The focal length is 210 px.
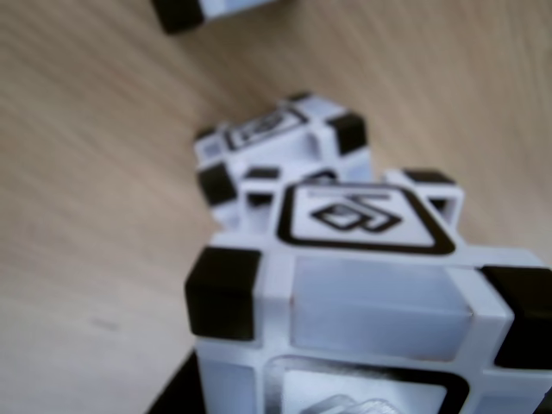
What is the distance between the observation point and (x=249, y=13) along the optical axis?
0.086 metres

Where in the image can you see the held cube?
[362, 284]

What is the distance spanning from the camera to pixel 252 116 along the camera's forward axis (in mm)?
101
